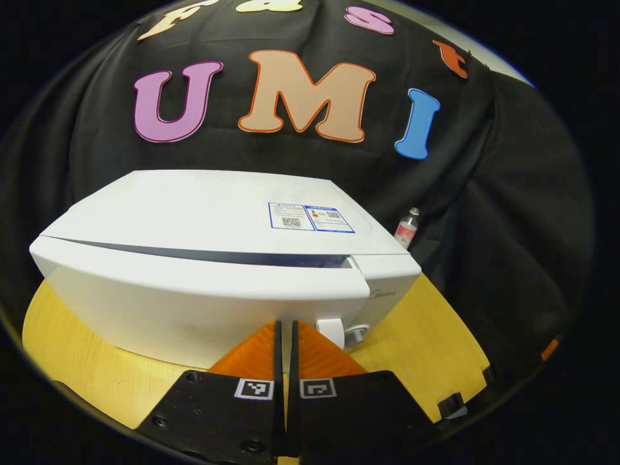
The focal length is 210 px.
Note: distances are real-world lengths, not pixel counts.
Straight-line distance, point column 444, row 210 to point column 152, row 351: 958 mm.
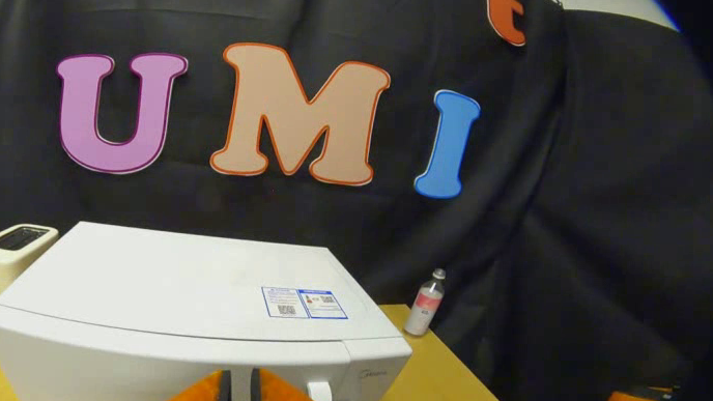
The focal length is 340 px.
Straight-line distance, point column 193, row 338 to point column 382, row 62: 698 mm.
